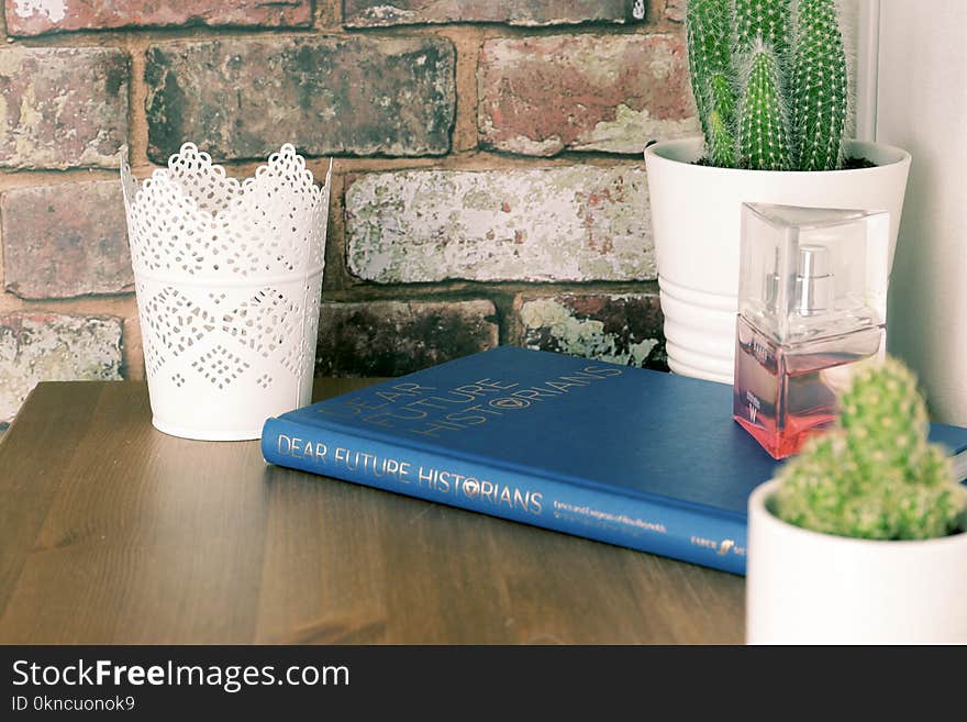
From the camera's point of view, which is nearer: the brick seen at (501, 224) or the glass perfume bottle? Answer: The glass perfume bottle, by the look of it.
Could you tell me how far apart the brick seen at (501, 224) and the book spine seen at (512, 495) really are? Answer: They're about 34.5 cm apart.
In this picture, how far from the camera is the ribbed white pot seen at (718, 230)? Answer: Roughly 102.3 cm from the viewpoint.
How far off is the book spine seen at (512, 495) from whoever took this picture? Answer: Estimated at 90.8 cm.
